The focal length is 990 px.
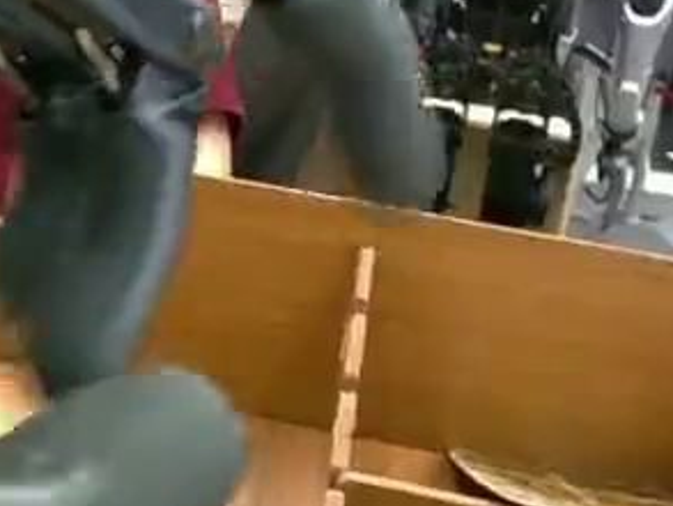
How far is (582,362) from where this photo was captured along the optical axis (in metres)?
0.231

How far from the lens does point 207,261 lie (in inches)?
9.13

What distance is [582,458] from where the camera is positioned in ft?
0.780

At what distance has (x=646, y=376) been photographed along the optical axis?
0.757 feet

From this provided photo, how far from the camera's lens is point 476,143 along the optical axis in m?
2.091

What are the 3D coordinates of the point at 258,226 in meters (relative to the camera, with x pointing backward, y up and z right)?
(-0.229, 0.006, -0.019)

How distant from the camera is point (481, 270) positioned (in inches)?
8.93

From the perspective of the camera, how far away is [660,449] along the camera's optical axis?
0.235 metres

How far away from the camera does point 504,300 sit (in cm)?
22.8

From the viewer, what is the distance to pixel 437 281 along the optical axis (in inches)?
8.99
